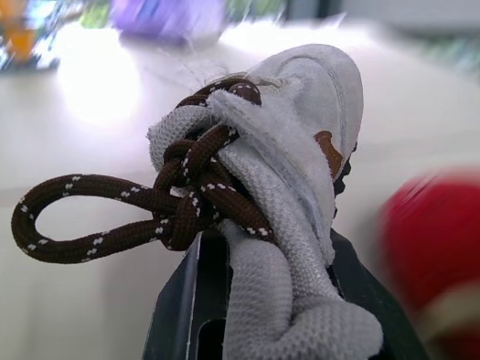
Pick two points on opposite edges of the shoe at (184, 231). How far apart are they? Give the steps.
Actual size ~ 6.4 cm
Edge pixels: (19, 245), (332, 219)
Apparent size = sqrt((332 - 19)**2 + (245 - 219)**2) = 314 px
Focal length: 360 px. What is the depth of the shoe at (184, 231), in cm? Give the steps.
Depth = focal length * actual size / apparent size = 360 * 6.4 / 314 = 7.3 cm
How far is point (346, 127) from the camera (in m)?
0.113
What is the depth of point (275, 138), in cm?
7.1
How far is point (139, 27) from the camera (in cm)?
47.7
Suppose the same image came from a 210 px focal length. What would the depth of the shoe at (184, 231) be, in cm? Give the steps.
Depth = focal length * actual size / apparent size = 210 * 6.4 / 314 = 4.3 cm
